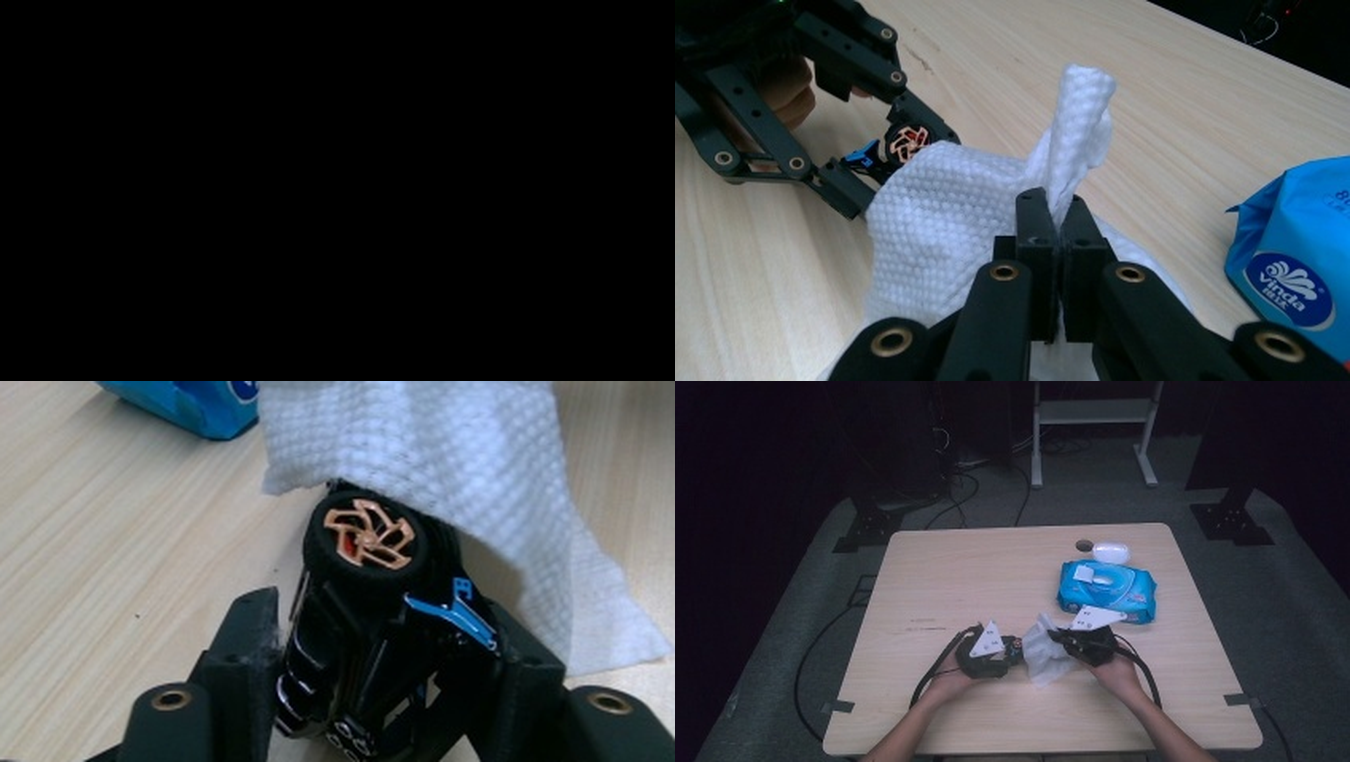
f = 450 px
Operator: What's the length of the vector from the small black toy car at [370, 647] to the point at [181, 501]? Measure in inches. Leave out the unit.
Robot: 6
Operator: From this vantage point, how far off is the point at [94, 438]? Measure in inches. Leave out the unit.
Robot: 10
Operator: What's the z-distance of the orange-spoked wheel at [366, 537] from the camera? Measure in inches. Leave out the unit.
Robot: 3
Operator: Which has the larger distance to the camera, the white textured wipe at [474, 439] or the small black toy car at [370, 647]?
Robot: white textured wipe
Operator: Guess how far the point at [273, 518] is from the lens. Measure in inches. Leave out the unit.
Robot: 7
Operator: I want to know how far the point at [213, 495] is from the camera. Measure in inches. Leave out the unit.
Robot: 8
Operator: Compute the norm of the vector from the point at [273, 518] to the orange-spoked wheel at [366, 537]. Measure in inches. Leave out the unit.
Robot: 4
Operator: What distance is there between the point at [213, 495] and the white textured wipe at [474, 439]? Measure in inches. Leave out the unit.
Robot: 5
